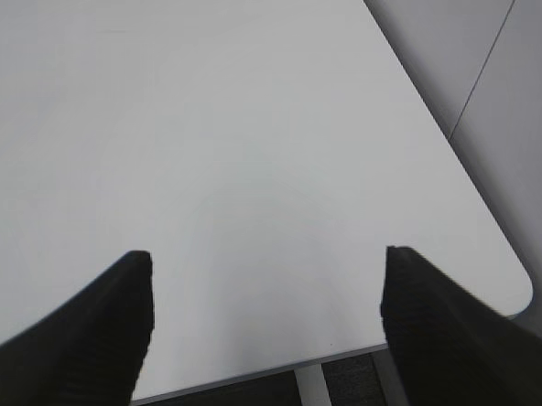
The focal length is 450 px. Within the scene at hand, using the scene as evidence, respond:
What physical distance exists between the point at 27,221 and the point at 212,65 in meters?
0.261

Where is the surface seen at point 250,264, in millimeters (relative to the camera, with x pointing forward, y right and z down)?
(375, -17, 51)

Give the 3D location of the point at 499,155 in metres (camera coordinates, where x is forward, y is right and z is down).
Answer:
(0.419, 0.213, -0.044)

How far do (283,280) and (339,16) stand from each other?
390 millimetres

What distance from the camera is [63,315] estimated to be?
0.286ft

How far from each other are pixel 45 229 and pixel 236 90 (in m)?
0.240

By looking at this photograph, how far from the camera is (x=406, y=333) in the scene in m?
0.106

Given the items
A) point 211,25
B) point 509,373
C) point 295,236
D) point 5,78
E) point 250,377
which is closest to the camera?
point 509,373

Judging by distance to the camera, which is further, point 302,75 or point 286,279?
point 302,75

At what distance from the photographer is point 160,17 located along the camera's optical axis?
1.870ft

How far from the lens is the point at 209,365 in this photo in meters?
0.328

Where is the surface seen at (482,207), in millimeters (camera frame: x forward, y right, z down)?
(414, 195, 4)

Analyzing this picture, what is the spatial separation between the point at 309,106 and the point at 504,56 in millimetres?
189

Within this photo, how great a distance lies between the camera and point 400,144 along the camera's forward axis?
458mm

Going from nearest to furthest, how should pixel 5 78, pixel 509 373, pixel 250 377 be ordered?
pixel 509 373
pixel 250 377
pixel 5 78

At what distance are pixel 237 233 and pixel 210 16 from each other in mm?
331

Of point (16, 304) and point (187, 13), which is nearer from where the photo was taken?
point (16, 304)

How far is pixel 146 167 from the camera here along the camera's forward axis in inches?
16.91

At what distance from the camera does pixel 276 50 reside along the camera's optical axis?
541mm

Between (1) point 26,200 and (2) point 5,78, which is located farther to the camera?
(2) point 5,78

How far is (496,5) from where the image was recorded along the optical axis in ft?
1.265

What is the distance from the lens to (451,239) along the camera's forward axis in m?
0.394

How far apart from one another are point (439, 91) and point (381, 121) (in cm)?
8.2
